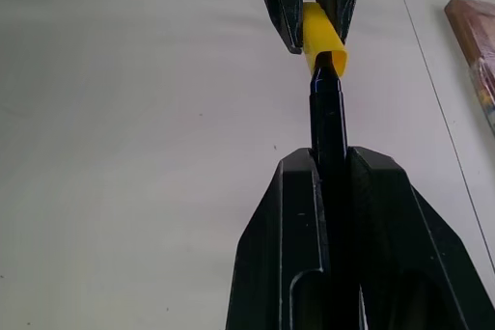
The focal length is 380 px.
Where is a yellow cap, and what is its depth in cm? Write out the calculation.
Position in the image: (321, 38)
Opposite edges: (303, 40), (340, 40)
Apparent size = 340 - 303 = 37 px
True size ≈ 1.1 cm
Distance = focal length * true size / apparent size = 380 * 1.1 / 37 = 11.3 cm
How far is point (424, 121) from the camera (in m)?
0.319
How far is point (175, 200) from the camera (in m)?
0.217
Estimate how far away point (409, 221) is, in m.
0.065
